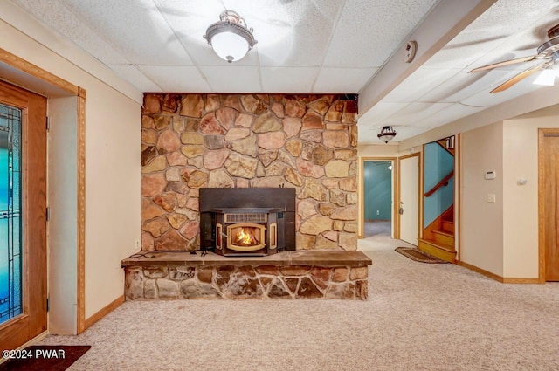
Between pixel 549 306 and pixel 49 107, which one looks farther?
pixel 549 306

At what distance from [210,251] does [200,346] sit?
4.01 feet

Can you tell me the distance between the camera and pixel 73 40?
82.6 inches

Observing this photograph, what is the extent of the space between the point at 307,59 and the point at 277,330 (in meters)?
2.43

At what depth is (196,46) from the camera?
2.16m

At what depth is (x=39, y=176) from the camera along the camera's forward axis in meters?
2.12

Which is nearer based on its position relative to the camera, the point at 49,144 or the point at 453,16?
the point at 453,16

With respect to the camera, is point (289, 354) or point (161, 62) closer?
point (289, 354)

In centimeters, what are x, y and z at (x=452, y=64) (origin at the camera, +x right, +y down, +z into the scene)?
(140, -99, 211)

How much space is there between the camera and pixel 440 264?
423cm

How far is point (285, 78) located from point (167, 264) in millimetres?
2367

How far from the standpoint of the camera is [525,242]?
336 centimetres

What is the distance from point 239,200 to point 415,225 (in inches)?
165

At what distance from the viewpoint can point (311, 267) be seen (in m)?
2.85

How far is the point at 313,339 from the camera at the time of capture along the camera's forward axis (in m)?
2.13

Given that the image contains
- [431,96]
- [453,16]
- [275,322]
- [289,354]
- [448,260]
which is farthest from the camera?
[448,260]

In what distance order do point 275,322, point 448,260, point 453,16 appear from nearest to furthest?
1. point 453,16
2. point 275,322
3. point 448,260

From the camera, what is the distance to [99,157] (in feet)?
8.12

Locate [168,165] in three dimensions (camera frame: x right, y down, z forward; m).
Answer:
(-1.39, -0.25, 3.25)

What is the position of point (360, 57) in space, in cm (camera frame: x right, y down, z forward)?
(72, -115, 233)

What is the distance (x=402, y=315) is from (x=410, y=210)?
3.72 metres

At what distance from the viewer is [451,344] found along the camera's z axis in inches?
81.0

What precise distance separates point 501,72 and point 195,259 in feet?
11.5
